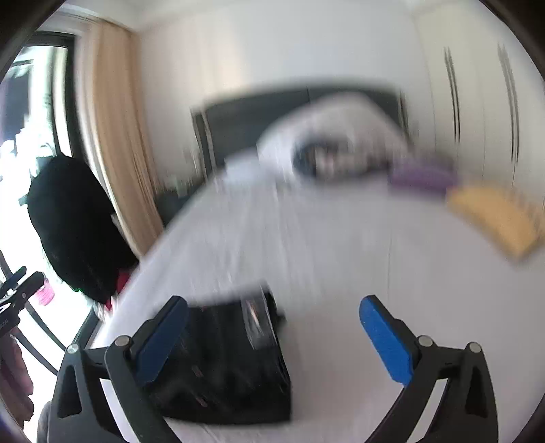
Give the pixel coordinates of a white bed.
(341, 245)
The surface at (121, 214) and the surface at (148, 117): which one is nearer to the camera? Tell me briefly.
Pretty sure it's the surface at (121, 214).
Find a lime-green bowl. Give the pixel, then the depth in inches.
No lime-green bowl in view, so I can't say.
